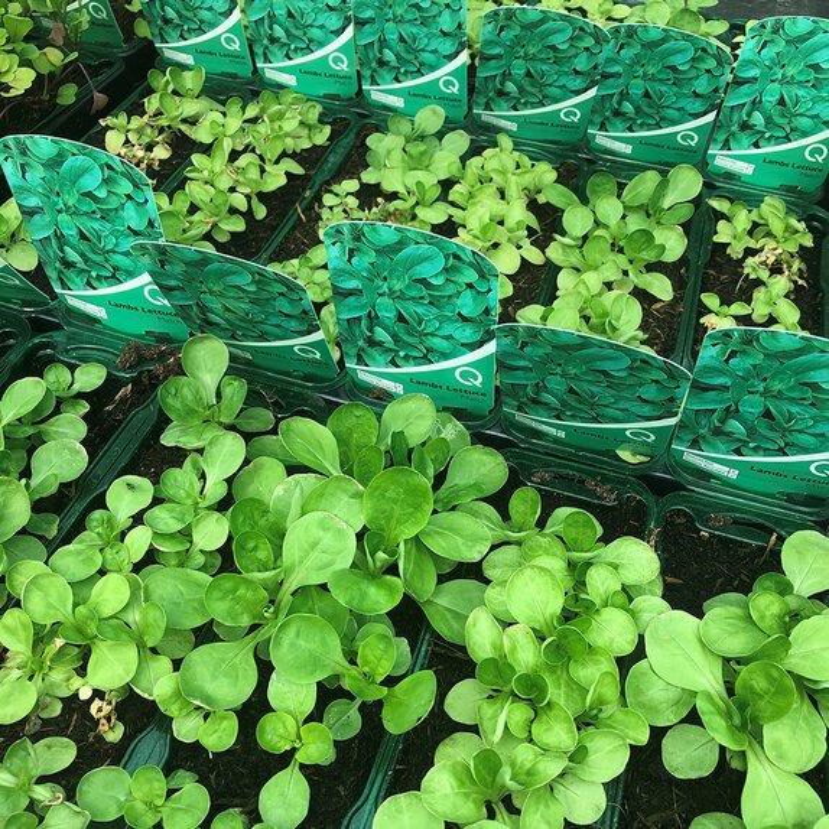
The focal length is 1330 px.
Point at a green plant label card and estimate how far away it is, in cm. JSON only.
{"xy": [241, 308], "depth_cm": 54.1}
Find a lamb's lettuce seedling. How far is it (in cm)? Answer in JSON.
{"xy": [207, 397], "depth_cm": 54.9}
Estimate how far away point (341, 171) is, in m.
0.686
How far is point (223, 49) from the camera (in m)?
0.706
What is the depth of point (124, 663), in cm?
47.8
